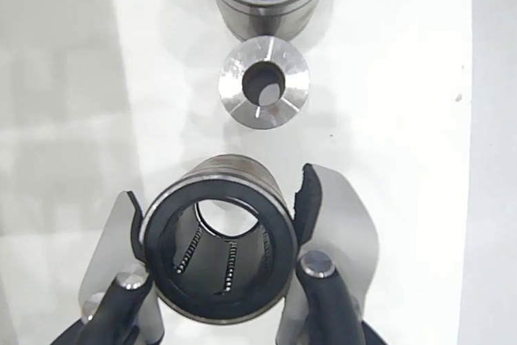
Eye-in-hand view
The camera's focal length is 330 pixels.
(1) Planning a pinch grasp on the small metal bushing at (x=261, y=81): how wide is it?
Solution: 3.8 cm.
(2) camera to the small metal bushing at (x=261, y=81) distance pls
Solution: 14.5 cm.
